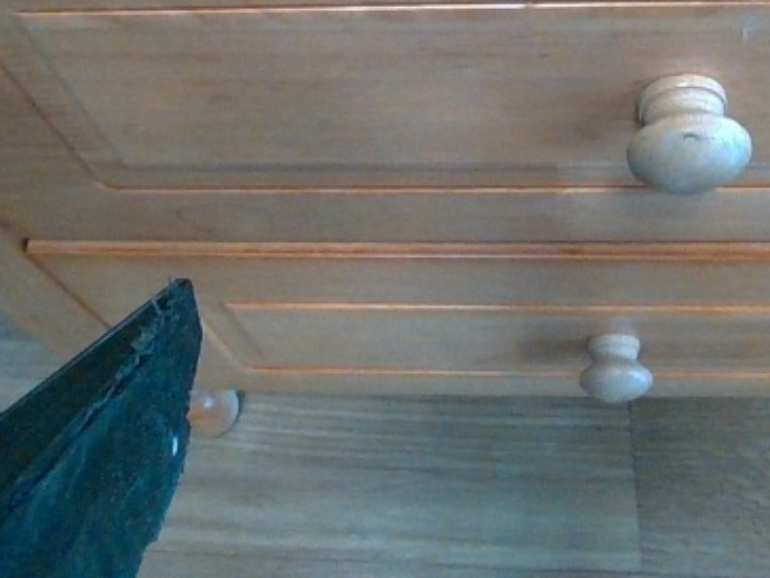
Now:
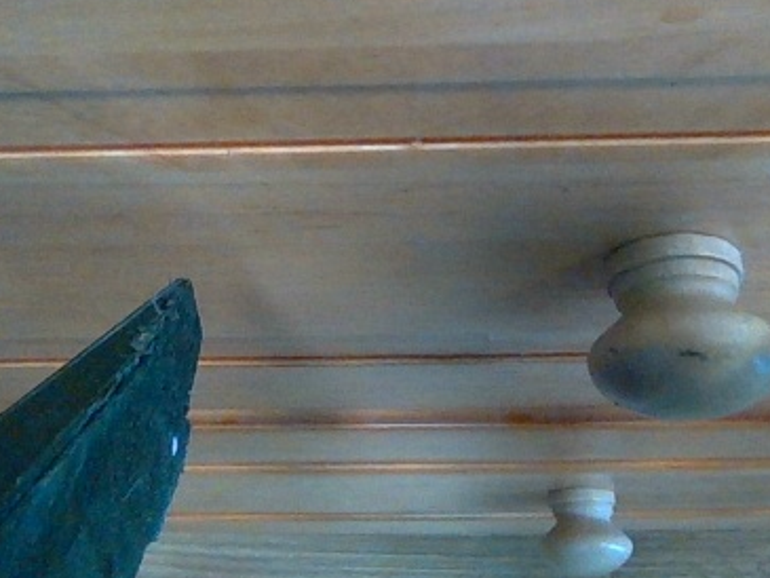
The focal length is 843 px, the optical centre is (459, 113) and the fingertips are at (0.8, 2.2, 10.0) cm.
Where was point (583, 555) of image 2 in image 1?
[614, 380]
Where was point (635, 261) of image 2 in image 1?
[657, 91]
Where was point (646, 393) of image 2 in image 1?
[662, 168]
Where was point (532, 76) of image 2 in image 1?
out of view
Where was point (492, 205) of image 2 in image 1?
[568, 50]
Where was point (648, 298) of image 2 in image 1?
[663, 110]
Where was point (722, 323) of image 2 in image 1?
[710, 119]
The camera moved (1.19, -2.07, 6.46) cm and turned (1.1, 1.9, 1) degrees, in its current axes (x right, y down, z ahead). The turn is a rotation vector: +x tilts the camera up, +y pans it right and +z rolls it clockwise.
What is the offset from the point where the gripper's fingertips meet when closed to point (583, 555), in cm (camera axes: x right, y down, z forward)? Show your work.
Match in image 1: (614, 380)
Lens distortion: small
Without the rotation = (614, 380) rotated by (-1.1, -1.9, -1) degrees = (591, 394)
Disparity in y = 394 - 555 = -161 px
Pixels from centre = 394 - 113 = 281 px
Depth = (focal length * move down - pixels from centre * move ahead) / disparity = (843 * (-2.07) - 281 * 6.46) / (-161) = (-1745.01 - 1815.26) / (-161) = -3560.27 / (-161) = 22.1 cm
Right of the camera ~ 3.3 cm
Down from the camera ~ 11.7 cm
Offset = (right, down, depth) - fingertips = (3.3, 11.7, 22.1) - (0.8, 2.2, 10.0) = (2.5, 9.5, 12.1) cm
Between the fingers? no
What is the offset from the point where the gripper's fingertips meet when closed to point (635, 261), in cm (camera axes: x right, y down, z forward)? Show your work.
Match in image 1: (657, 91)
Lens distortion: small
Without the rotation = (657, 91) rotated by (-1.1, -1.9, -1) degrees = (627, 104)
Disparity in y = 104 - 261 = -157 px
Pixels from centre = 104 - 113 = -9 px
Depth = (focal length * move down - pixels from centre * move ahead) / disparity = (843 * (-2.07) - (-9) * 6.46) / (-157) = (-1745.01 - (-58.14)) / (-157) = -1686.87 / (-157) = 10.7 cm
Right of the camera = (x - centre x) * depth / focal length = (635 - 459) * 10.7 / 843 = 2.2 cm
Down from the camera = (y - centre y) * depth / focal length = (261 - 113) * 10.7 / 843 = 1.9 cm
Offset = (right, down, depth) - fingertips = (2.2, 1.9, 10.7) - (0.8, 2.2, 10.0) = (1.4, -0.3, 0.7) cm
Between the fingers? maybe
